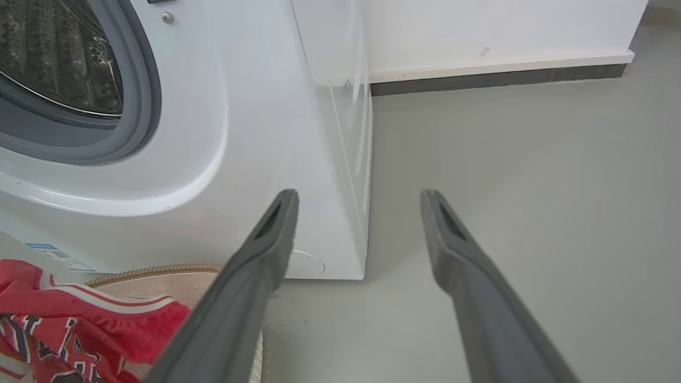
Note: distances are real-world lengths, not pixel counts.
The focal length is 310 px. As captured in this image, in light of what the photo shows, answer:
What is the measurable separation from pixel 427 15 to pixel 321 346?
0.753 meters

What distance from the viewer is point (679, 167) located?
1.881ft

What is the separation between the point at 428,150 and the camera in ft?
2.416

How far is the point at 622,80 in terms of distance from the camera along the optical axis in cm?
76.7

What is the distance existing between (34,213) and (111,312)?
0.244 metres

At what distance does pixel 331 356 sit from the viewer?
1.598 feet

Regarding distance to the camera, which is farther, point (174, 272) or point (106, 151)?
point (174, 272)

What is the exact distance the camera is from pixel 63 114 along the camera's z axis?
0.427m

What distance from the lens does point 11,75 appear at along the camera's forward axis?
1.343 feet

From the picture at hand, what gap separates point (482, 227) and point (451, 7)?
0.523m

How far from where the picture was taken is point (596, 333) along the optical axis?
434 millimetres

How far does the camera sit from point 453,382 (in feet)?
1.428

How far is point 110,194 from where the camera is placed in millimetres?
431

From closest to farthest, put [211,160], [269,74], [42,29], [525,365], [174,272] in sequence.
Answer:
[525,365] → [269,74] → [211,160] → [174,272] → [42,29]

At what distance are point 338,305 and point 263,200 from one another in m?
0.263

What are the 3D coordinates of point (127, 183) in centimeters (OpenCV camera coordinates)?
(-27.6, -1.1, 40.9)

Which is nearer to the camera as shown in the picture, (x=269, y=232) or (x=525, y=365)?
(x=525, y=365)

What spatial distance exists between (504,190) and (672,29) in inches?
35.86

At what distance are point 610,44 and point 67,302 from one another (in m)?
1.152

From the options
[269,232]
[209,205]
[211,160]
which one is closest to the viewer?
[269,232]

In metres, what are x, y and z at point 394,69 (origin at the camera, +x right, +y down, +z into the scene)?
(0.150, -0.342, 0.854)

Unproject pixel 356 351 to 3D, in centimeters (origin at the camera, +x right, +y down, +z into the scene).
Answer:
(2.5, 24.6, 48.6)

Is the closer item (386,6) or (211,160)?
(211,160)
